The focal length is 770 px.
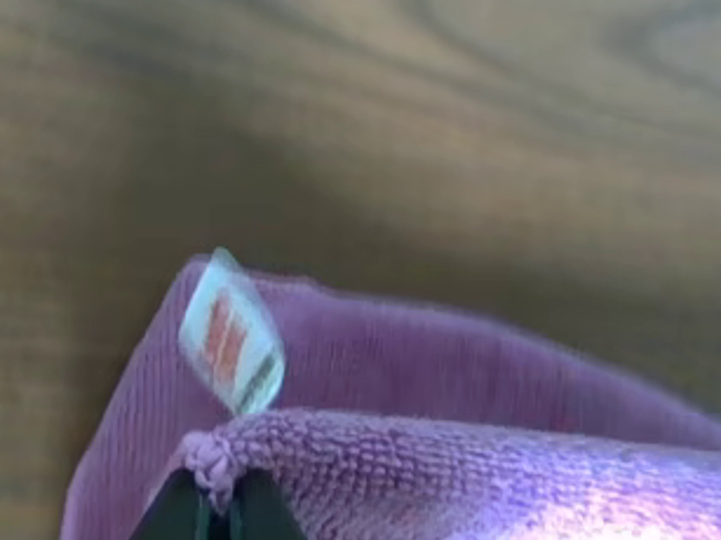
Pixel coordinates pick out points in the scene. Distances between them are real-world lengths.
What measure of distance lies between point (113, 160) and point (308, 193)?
6.3cm

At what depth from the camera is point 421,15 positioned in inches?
11.36

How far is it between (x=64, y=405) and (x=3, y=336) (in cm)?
2.4

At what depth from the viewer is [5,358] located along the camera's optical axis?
0.187 metres

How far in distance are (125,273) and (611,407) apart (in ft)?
0.549

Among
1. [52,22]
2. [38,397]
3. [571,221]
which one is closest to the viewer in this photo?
[38,397]

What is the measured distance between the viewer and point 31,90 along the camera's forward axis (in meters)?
0.207

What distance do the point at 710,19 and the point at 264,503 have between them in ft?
1.190

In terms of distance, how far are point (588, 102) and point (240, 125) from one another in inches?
5.95

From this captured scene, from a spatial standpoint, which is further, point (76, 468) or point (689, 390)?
point (689, 390)

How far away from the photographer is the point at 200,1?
0.243 metres

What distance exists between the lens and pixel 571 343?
0.283m

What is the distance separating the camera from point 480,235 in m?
0.275

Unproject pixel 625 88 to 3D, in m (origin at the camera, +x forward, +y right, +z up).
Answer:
(0.332, 0.106, 0.075)

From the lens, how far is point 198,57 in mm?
237

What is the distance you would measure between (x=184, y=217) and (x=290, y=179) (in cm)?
3.9

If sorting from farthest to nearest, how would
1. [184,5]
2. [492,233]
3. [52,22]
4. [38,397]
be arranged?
1. [492,233]
2. [184,5]
3. [52,22]
4. [38,397]

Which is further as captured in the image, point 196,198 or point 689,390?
point 689,390

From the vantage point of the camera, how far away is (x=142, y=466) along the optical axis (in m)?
0.190

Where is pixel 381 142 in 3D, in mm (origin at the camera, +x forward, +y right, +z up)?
(264, 6, 44)

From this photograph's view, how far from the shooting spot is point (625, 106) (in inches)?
12.96

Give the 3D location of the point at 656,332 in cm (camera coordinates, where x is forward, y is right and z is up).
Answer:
(30.5, 10.6, -2.2)

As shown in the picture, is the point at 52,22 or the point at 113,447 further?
the point at 52,22
